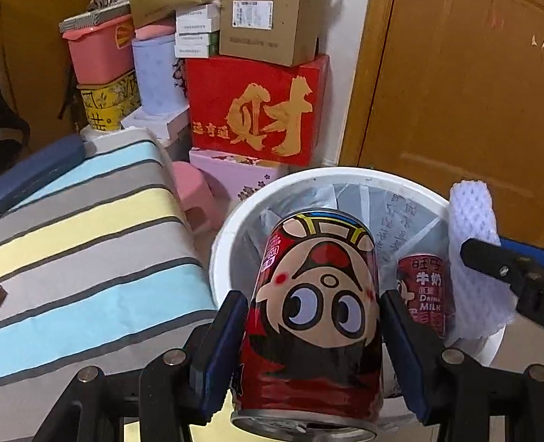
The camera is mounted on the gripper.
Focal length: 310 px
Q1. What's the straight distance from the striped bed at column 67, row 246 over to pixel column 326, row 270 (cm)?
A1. 24.6 cm.

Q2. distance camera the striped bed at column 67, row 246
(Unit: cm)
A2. 23.6 cm.

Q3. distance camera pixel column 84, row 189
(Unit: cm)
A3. 29.0 cm.

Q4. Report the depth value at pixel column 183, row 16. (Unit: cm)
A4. 67.1 cm.

